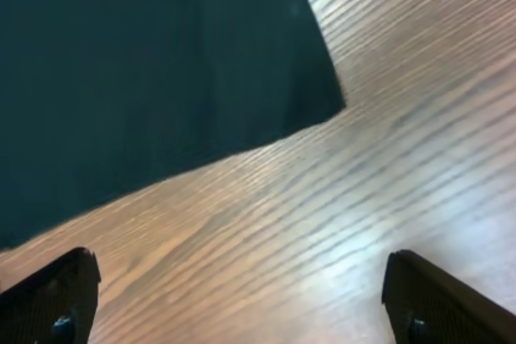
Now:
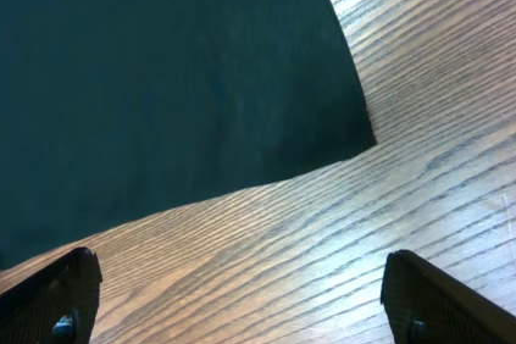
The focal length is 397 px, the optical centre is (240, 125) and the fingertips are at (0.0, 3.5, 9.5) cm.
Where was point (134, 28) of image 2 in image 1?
[123, 14]
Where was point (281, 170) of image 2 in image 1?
[262, 137]
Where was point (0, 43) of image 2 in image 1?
out of view
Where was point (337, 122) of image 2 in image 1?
[311, 90]
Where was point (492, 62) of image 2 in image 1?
[443, 29]
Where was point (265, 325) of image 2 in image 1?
[257, 283]
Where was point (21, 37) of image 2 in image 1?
[16, 27]
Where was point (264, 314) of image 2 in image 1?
[255, 273]
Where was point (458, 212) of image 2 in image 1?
[422, 166]
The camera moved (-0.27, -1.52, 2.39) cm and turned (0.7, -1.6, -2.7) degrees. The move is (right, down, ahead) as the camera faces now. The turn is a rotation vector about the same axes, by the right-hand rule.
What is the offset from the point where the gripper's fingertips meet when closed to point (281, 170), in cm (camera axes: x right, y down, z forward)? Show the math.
In image 1: (262, 137)
Lens distortion: small
Without the rotation = (262, 137) rotated by (-0.7, 1.6, 2.7) degrees = (272, 143)
Shift in y = 143 − 170 = -27 px
Pixels from centre = 143 − 125 = 18 px
Depth = (focal length × move down − pixels from centre × move ahead) ÷ shift = (397 × (-1.52) − 18 × 2.39) ÷ (-27) = (-603.44 − 43.02) ÷ (-27) = -646.46 ÷ (-27) = 23.9 cm
Right of the camera = (x − centre x) × depth ÷ focal length = (281 − 240) × 23.9 ÷ 397 = 2.5 cm
Down from the camera = (y − centre y) × depth ÷ focal length = (170 − 125) × 23.9 ÷ 397 = 2.7 cm
From the fingertips = (right, down, depth) − fingertips = (2.5, 2.7, 23.9) − (0.0, 3.5, 9.5) = (2.5, -0.8, 14.4) cm
Between the fingers? no
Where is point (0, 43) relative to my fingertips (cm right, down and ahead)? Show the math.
In image 1: out of view, so can't triangulate
Depth by eye ≈ 27.5 cm
Right of the camera ≈ -16.8 cm
Down from the camera ≈ -5.7 cm
From the fingertips = (right, down, depth) − fingertips = (-16.8, -5.7, 27.5) − (0.0, 3.5, 9.5) = (-16.8, -9.2, 18.0) cm
Between the fingers? no
